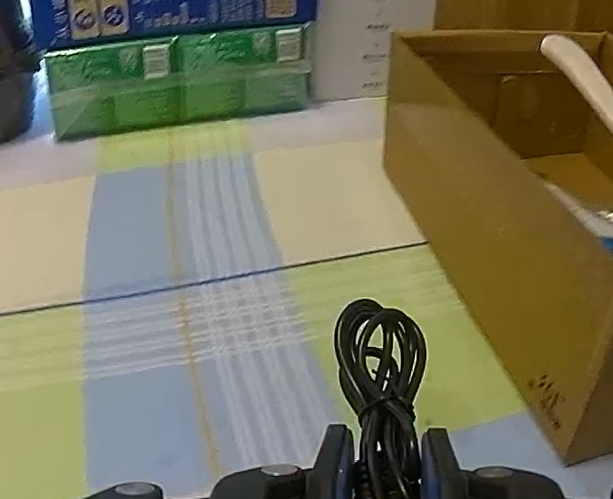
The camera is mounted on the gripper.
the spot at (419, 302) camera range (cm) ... 44.4
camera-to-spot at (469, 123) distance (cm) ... 38.5
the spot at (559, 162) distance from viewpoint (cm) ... 60.2
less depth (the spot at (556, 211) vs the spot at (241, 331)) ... spot at (556, 211)
